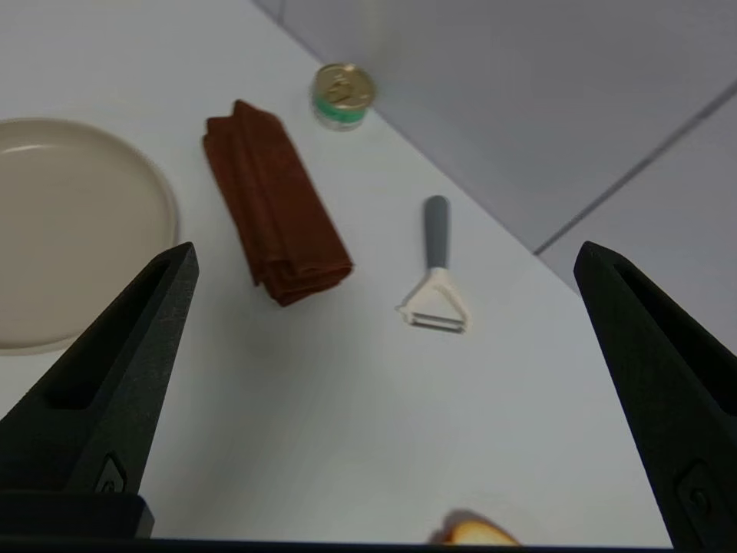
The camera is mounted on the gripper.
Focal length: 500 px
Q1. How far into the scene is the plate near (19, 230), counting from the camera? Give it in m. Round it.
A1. 0.39 m

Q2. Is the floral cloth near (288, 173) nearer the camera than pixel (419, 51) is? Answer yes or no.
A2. I can't answer that: there isn't a floral cloth in the photo.

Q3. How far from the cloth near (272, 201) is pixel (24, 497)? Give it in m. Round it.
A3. 0.40 m

